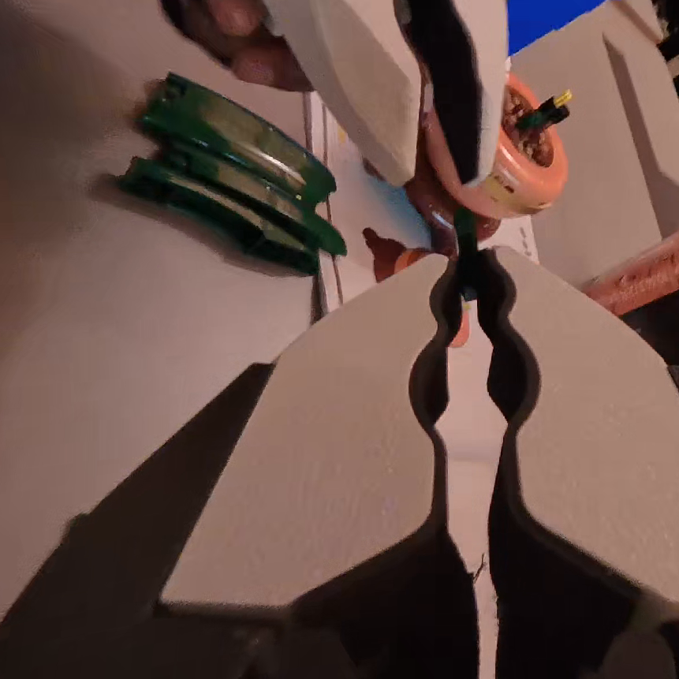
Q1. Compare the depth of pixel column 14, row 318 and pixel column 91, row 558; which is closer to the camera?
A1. pixel column 91, row 558

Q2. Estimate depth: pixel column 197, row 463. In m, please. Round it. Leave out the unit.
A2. 0.08

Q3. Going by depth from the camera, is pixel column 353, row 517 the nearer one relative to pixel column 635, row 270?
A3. Yes

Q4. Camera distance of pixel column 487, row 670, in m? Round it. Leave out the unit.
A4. 0.26

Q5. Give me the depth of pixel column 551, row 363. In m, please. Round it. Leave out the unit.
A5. 0.09

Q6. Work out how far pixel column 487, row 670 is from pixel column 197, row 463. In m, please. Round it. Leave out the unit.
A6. 0.23

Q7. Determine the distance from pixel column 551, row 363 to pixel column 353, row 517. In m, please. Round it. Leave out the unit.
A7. 0.04

